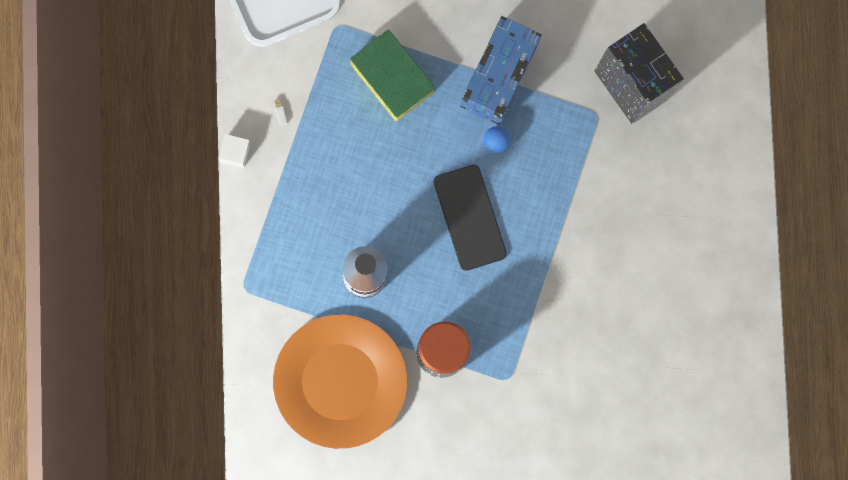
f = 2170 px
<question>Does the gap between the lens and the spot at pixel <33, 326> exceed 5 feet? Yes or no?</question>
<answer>yes</answer>
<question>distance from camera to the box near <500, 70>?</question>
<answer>10 feet</answer>
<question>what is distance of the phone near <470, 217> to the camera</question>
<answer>10 feet</answer>
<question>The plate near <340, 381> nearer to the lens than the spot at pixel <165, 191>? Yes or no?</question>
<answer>yes</answer>
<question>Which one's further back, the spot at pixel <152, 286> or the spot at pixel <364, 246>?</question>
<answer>the spot at pixel <152, 286></answer>
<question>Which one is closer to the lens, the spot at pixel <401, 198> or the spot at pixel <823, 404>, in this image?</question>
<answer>the spot at pixel <401, 198></answer>
